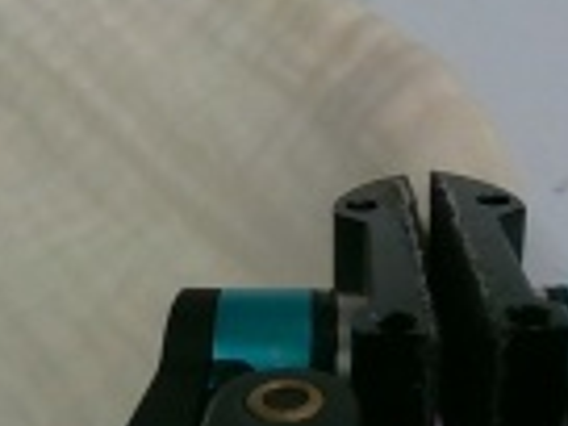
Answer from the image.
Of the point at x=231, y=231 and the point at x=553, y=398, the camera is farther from the point at x=231, y=231.
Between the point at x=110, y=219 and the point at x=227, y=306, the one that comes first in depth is the point at x=227, y=306.
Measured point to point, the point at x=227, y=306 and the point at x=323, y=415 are 2 cm apart.
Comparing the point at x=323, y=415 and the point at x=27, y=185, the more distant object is the point at x=27, y=185.
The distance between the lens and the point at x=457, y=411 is 9 cm.
